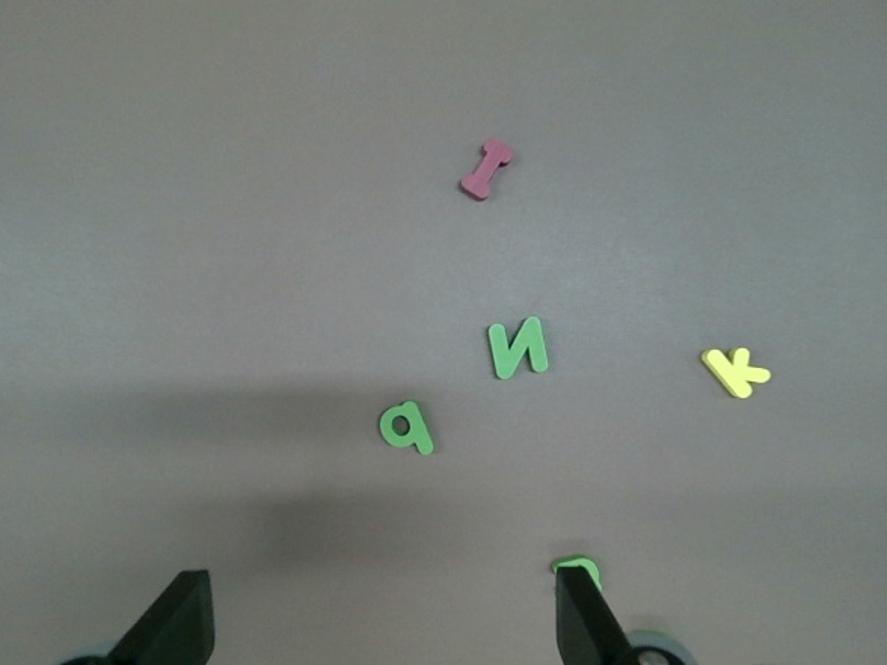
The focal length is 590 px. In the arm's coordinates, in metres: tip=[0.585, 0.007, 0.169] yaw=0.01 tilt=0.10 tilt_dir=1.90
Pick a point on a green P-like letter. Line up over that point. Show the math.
Green P-like letter: pixel (415, 436)
Going straight down, the gripper lands at: (412, 461)
Offset right in the picture ≈ 0.002 m
Offset up in the picture ≈ 0.015 m
Picture right, in the arm's axes = (cos(yaw), sin(yaw)) = (cos(0.01), sin(0.01)) = (1.000, 0.010)
Picture up, in the arm's axes = (-sin(yaw), cos(yaw)) = (-0.010, 1.000)
Move = offset right · picture right + offset up · picture up = 0.002 · (1.000, 0.010) + 0.015 · (-0.010, 1.000) = (0.002, 0.015) m
New position = tip + move = (0.585, 0.007) + (0.002, 0.015) = (0.587, 0.022) m
Distance to move = √(0.002² + 0.015²) = 0.015 m
Lined up to begin with (within 0.02 m)? 0.015 < 0.02, so yes
